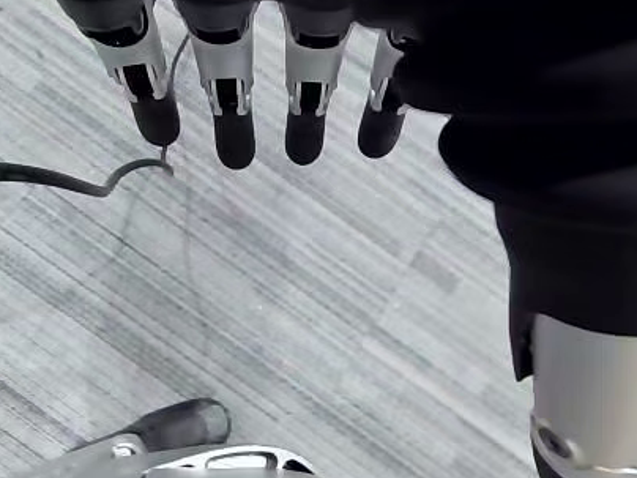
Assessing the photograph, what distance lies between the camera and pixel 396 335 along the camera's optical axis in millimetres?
598

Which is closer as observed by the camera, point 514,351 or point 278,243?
point 514,351

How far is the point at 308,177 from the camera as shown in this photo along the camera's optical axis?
24.59 inches

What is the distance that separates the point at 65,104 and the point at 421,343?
1.726 feet

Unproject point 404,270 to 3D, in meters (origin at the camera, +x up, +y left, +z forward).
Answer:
(-0.040, -0.111, 0.618)

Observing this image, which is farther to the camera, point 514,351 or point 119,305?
point 119,305

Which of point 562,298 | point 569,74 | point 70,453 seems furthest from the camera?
point 70,453

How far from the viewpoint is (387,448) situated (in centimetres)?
56.6

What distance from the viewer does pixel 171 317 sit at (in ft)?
1.83

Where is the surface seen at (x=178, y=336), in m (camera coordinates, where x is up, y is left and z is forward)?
(-0.112, 0.161, 0.557)

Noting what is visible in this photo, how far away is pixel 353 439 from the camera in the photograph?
0.56 m

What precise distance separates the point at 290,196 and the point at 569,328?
0.55 meters

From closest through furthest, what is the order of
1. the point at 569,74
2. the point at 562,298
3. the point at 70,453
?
the point at 569,74 < the point at 562,298 < the point at 70,453

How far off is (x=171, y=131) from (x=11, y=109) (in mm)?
521

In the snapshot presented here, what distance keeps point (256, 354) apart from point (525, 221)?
52.6 centimetres

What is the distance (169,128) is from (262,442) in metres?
0.46

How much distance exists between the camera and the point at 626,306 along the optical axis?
66mm

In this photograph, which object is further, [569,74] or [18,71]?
[18,71]

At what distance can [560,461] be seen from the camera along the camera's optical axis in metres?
0.09

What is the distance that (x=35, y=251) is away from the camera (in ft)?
1.80

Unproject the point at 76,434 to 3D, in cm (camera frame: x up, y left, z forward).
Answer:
(-20.7, 25.7, 51.8)

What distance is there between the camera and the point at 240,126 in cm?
17.5

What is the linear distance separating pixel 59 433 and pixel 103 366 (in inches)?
3.00
